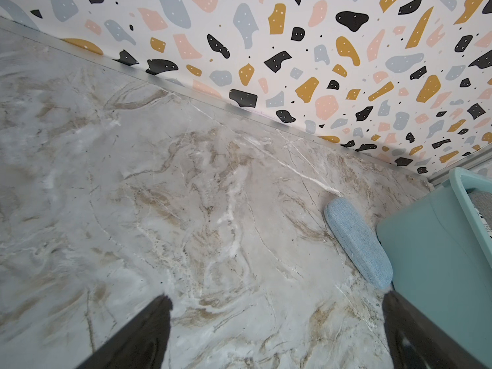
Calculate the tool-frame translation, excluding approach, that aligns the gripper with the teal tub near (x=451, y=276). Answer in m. It's 0.25 meters right and 0.16 meters down in the gripper's frame.
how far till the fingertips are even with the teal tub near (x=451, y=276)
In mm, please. Around 157 millimeters to go.
